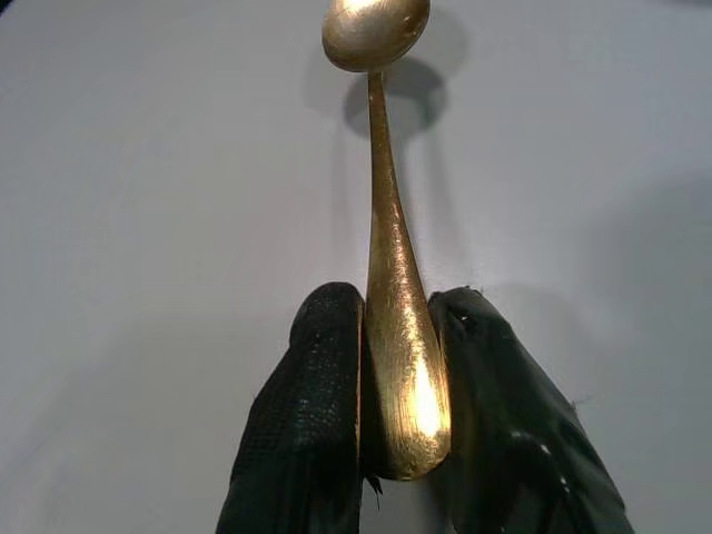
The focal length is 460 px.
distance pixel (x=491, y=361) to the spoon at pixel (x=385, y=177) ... 6.9 cm
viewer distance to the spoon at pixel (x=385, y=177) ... 12.5 cm
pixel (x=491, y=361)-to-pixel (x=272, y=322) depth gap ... 6.0 cm
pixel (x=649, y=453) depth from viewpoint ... 8.8 cm
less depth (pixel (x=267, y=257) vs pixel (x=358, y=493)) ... pixel (x=358, y=493)
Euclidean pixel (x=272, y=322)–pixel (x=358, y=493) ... 6.8 cm
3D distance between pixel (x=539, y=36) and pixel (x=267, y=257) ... 12.1 cm
